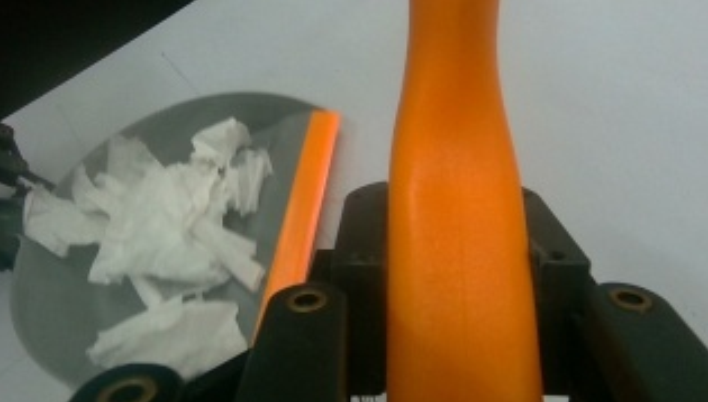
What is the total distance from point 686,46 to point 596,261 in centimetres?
14.9

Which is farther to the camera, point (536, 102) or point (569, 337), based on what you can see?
point (536, 102)

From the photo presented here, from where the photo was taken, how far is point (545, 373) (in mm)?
77

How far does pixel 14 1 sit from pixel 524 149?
43.8 cm

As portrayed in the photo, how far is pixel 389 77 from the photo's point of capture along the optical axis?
0.323 meters

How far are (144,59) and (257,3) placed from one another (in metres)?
0.107

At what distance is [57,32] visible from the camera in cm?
46.0

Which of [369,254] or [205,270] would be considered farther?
[205,270]

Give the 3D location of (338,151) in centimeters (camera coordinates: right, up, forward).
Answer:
(-0.9, 3.0, 30.0)

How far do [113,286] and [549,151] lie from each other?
0.245 m

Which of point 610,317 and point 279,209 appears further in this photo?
point 279,209

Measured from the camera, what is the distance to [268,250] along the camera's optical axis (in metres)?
0.266

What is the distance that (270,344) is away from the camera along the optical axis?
0.064 m

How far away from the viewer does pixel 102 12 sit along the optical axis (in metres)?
0.467

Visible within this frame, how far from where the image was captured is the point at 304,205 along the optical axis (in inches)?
10.37

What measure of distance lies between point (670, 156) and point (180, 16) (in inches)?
16.27

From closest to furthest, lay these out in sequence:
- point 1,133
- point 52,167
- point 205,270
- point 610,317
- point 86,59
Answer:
point 610,317, point 205,270, point 1,133, point 52,167, point 86,59

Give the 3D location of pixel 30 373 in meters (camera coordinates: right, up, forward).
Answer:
(-0.174, -0.094, 0.279)

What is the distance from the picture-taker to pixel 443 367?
70mm

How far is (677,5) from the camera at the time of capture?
27.9cm

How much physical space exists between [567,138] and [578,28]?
0.090 meters

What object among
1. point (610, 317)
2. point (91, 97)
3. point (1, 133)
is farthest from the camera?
point (91, 97)

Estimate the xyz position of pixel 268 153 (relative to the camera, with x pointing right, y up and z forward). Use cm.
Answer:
(-5.1, 2.9, 30.2)
